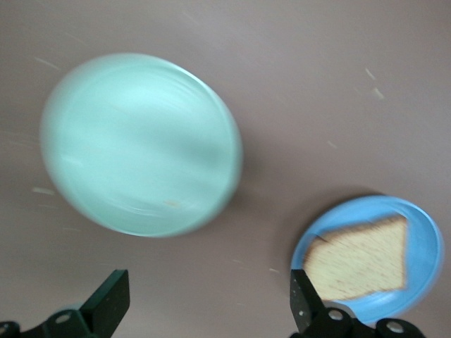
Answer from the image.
**Question:** how far do I still have to push forward to be even with the slice
In millimeters, please. Answer in JSON.
**Answer:** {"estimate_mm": 185}

**Question:** What move in the gripper's own frame would carry the fingertips to the mint-green plate @ 141,142? In millimeters, please. Answer in JSON. Use signs: + is right and down and forward.
**Answer:** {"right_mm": -88, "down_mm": -83, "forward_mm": 154}

**Question:** How far forward along the approach axis does the blue plate @ 425,250 sit relative to the gripper's fingertips? In millimeters, please. Answer in JSON.
**Answer:** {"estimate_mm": 197}

**Question:** how much left or right till im lined up with the blue plate @ 425,250
In millimeters, please. Answer in JSON. Count right as positive.
**Answer:** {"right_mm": 277}

**Question:** To get my fingers lined up with the slice, which way and how far do I move sideways? In millimeters, please. Answer in JSON. Count right as positive.
**Answer:** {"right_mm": 174}

